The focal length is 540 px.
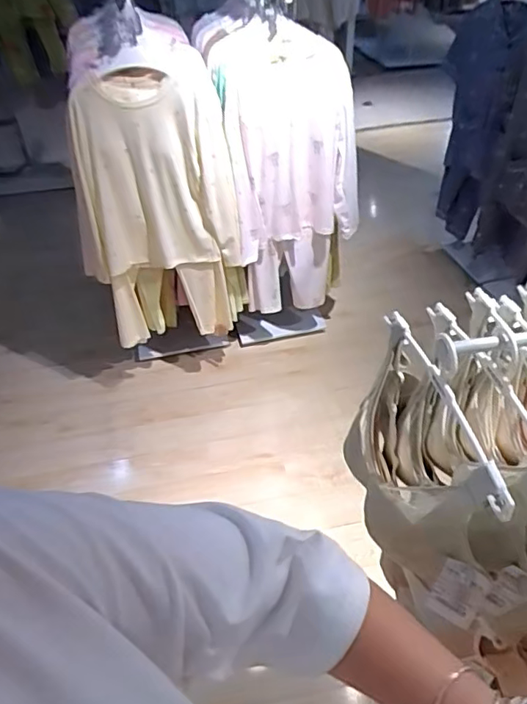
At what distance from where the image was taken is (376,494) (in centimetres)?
58.1

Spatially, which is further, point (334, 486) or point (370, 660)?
point (334, 486)

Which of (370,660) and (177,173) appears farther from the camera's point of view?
(177,173)

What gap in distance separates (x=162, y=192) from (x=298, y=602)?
153.4 cm

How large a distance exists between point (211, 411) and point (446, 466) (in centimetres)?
154.5

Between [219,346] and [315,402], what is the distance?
48.6cm

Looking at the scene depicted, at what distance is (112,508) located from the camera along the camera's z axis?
12.97 inches

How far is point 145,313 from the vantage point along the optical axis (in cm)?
205.5

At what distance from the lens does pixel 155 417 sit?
2.142 m

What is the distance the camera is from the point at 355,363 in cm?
232.3

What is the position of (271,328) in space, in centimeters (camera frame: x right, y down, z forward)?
(3.4, -10.3, 241.8)

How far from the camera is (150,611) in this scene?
1.038 ft

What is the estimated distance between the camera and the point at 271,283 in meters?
2.107

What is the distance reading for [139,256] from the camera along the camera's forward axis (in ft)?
6.098

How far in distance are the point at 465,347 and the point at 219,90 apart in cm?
141.9

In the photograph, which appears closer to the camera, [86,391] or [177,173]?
[177,173]

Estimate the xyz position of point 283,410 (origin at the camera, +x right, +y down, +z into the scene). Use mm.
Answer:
(78, 227, 2115)

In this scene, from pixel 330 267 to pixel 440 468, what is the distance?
5.050 feet

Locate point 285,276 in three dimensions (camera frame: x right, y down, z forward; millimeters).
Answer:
(96, -334, 2417)

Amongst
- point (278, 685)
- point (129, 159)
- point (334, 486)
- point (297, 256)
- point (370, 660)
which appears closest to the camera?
point (370, 660)

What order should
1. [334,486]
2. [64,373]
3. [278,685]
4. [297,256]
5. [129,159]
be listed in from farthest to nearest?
[64,373], [297,256], [334,486], [129,159], [278,685]

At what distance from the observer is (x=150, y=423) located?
2112 mm

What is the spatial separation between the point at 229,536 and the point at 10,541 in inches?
6.87
